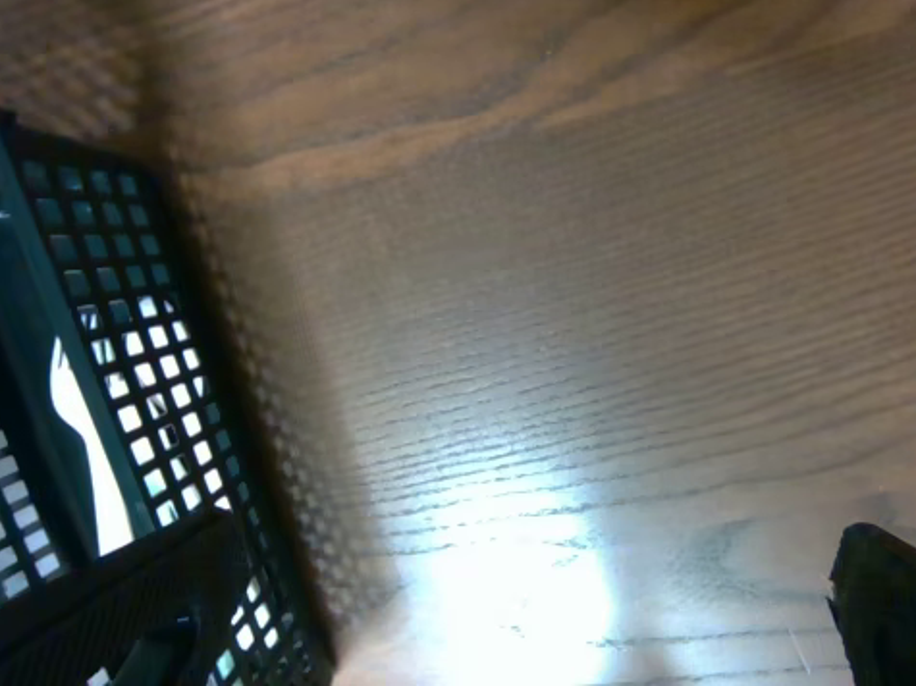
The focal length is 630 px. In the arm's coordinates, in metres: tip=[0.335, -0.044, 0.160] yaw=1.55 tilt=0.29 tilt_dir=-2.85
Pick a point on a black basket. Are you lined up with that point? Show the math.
Black basket: pixel (62, 307)
Where the gripper would land: (574, 356)
Error right in the picture ≈ -0.158 m
Error up in the picture ≈ 0.028 m
Picture right, in the arm's axes = (cos(yaw), sin(yaw)) = (cos(1.55), sin(1.55)) = (0.021, 1.000)
Picture up, in the arm's axes = (-sin(yaw), cos(yaw)) = (-1.000, 0.021)
Move = error right * picture right + error up * picture up = -0.158 * (0.021, 1.000) + 0.028 * (-1.000, 0.021) = (-0.031, -0.157) m
Goal = tip + move = (0.335, -0.044) + (-0.031, -0.157) = (0.304, -0.201) m
Length of the move = sqrt((-0.031)^2 + (-0.157)^2) = 0.160 m
Lined up (within 0.02 m)? 0.160 >= 0.02, so no
